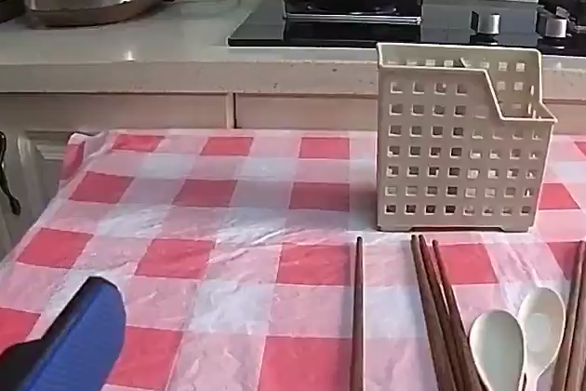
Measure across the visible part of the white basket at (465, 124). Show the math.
True span ≈ 14.4 cm
Edge pixels: (378, 137), (550, 138)
Span in the image = sqrt((550 - 378)^2 + (138 - 137)^2) = 172 px
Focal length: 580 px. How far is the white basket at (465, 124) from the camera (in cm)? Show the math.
Distance = focal length * true span / span in the image = 580 * 14.4 / 172 = 48.6 cm
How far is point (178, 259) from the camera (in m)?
0.439
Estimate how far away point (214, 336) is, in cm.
35.7
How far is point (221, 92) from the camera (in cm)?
68.5
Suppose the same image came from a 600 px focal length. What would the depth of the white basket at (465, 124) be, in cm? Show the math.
Distance = focal length * true span / span in the image = 600 * 14.4 / 172 = 50.2 cm
